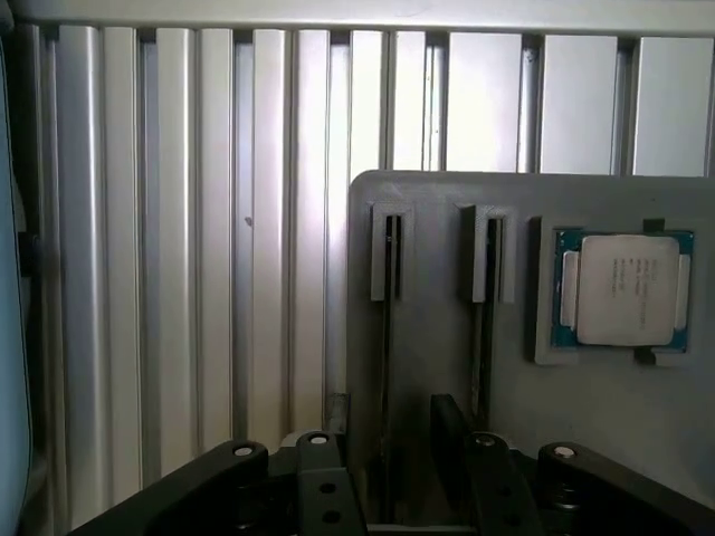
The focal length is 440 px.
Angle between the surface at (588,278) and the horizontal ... 4 degrees
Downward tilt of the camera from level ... 87 degrees
